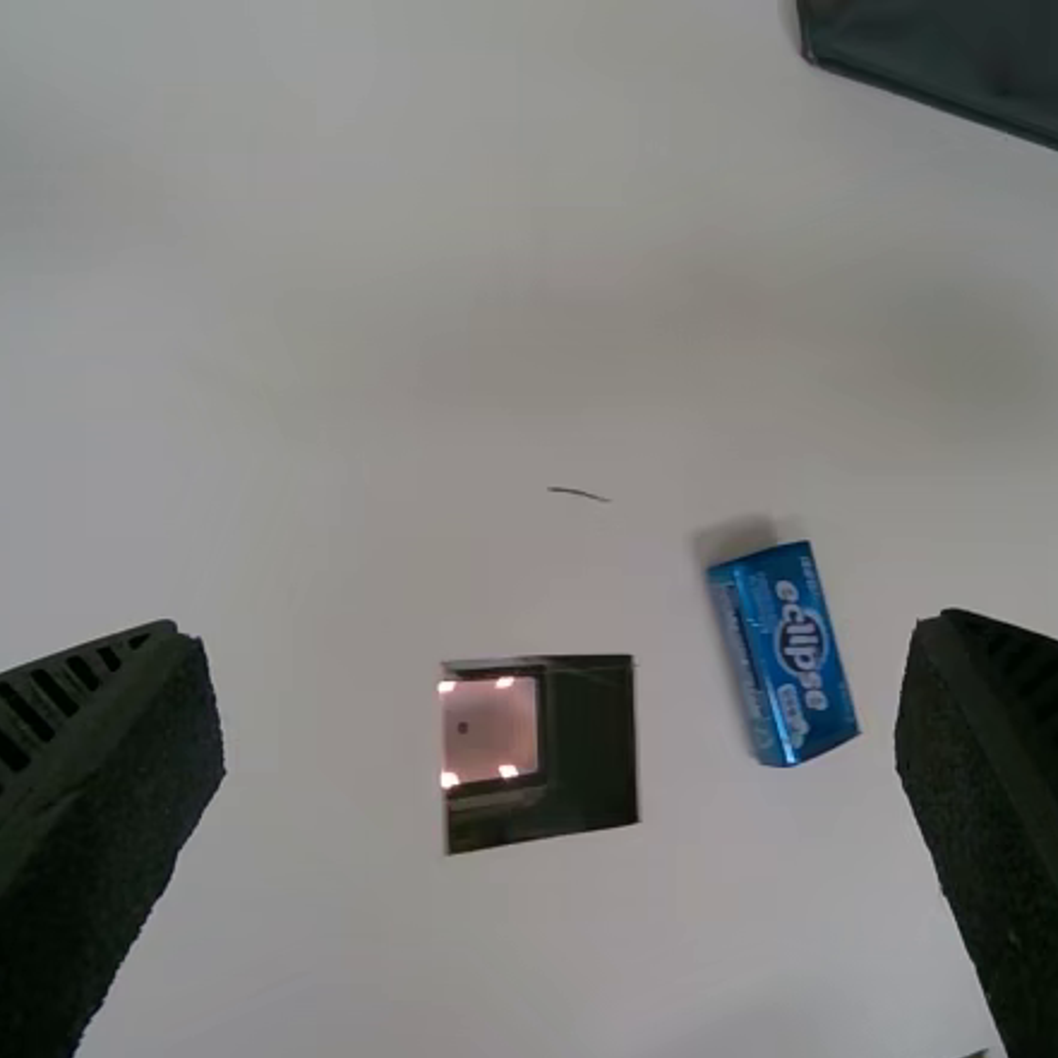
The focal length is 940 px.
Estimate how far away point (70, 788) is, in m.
0.084
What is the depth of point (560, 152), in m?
0.344
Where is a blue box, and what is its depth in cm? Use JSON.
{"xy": [771, 605], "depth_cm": 34.4}
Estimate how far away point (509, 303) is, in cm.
32.8
